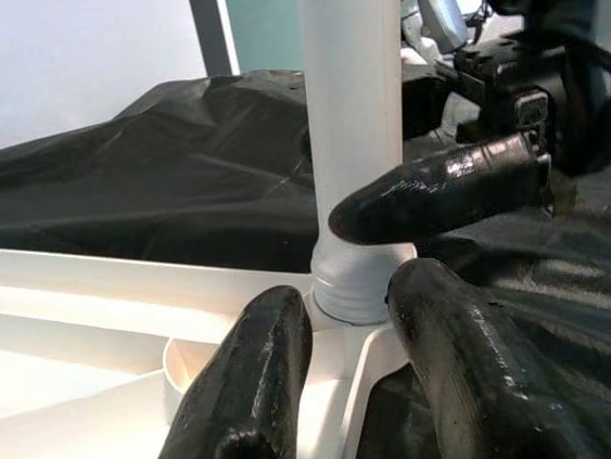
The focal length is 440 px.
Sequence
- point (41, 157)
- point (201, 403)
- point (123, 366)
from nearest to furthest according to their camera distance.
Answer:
point (201, 403), point (123, 366), point (41, 157)

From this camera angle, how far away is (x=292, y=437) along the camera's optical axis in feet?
0.229

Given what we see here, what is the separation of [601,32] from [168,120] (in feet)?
1.476

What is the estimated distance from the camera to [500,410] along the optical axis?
5.6 centimetres

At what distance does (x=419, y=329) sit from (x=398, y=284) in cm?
1.7

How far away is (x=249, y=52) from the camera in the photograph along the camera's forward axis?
0.871 metres

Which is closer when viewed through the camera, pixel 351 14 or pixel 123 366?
pixel 351 14

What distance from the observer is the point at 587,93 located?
0.513ft

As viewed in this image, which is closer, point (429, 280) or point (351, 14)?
point (429, 280)

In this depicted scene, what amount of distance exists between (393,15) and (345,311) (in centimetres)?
10.4

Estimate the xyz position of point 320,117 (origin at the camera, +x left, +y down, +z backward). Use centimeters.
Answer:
(-0.5, -3.8, -15.0)

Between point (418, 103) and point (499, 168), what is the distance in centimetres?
7.3

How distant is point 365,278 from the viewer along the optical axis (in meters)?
0.162

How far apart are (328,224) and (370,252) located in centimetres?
2.0

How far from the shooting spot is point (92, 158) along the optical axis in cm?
44.9

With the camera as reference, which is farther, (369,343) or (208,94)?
(208,94)

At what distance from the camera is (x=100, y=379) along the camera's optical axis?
7.92 inches

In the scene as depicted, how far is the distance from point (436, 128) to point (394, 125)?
68mm

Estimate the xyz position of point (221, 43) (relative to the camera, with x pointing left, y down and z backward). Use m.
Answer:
(0.157, -0.351, -0.838)

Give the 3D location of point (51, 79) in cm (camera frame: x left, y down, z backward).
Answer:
(34.1, -20.2, -59.7)

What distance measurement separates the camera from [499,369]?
0.196 ft

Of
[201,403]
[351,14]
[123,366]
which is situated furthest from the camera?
[123,366]

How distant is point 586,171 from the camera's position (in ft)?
0.553
